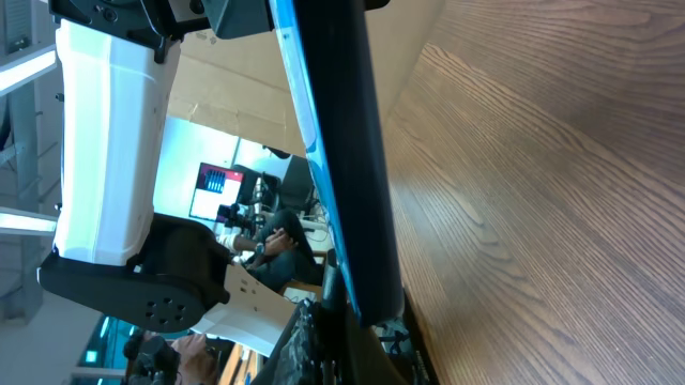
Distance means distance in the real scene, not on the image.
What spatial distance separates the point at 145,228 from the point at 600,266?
16.35 inches

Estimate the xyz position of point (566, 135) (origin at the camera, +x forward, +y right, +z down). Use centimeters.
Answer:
(39.5, 26.0, -6.4)

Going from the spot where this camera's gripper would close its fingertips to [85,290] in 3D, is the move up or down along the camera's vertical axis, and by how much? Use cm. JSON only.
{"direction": "down", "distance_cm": 4.5}

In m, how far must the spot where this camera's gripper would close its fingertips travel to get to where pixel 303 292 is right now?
1.965

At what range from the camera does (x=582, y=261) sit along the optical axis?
34.4cm

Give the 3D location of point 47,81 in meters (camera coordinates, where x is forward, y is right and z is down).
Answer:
(3.256, -2.761, -1.034)

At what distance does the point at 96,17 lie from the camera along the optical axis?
18.9 cm

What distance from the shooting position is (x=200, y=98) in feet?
2.567

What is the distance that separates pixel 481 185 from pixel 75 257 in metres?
0.478

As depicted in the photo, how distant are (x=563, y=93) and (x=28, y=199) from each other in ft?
14.883

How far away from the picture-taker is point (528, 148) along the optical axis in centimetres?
44.2

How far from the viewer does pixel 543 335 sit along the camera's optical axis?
1.188ft

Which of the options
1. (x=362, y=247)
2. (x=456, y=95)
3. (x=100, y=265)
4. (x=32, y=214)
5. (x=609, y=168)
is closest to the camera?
(x=362, y=247)

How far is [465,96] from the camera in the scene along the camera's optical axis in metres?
0.596

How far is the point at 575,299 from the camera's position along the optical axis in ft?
1.119

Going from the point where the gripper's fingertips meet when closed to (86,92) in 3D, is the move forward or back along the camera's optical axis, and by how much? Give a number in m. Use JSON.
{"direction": "forward", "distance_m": 0.116}

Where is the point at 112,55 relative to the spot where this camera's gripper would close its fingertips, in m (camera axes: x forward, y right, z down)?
(0.108, -0.133, -0.115)

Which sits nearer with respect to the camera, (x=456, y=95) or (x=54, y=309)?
(x=456, y=95)

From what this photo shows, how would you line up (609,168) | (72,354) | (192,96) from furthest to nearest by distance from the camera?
(72,354) → (192,96) → (609,168)

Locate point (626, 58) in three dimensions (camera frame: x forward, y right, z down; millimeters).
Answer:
(353, 295, -136)

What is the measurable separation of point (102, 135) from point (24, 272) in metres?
4.792

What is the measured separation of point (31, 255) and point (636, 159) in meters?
4.870

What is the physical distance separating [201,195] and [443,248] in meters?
2.938

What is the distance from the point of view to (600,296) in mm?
320

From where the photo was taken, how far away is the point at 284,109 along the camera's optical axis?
821mm

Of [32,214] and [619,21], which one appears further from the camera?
[32,214]

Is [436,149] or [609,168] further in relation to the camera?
[436,149]
